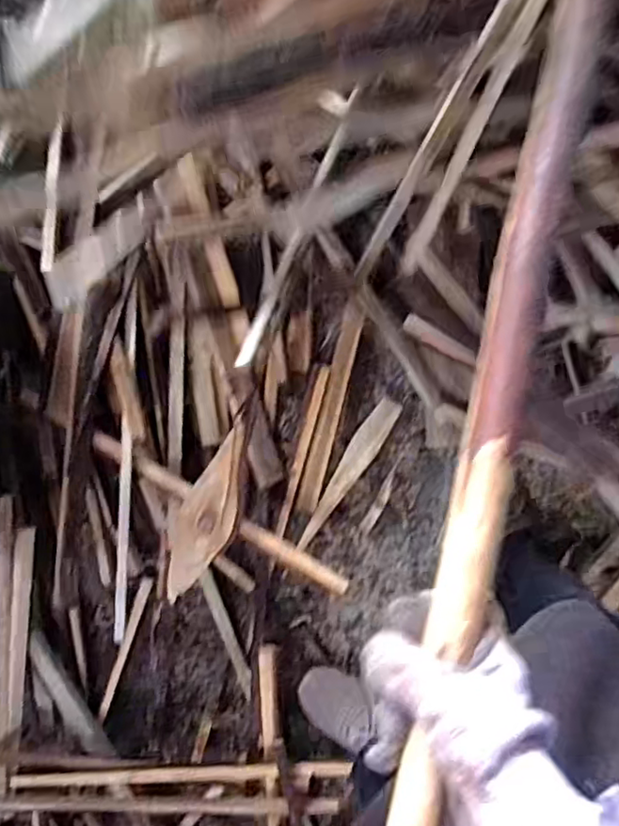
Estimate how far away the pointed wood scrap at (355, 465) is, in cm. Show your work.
Edge pixels: (392, 400), (303, 550)
True span ≈ 24.6 cm
Apparent span = √((392 − 303)² + (550 − 400)²) = 174 px
Focal length ≈ 610 px
Distance from the camera = focal length × true span ÷ apparent span = 610 × 24.6 ÷ 174 = 86.2 cm
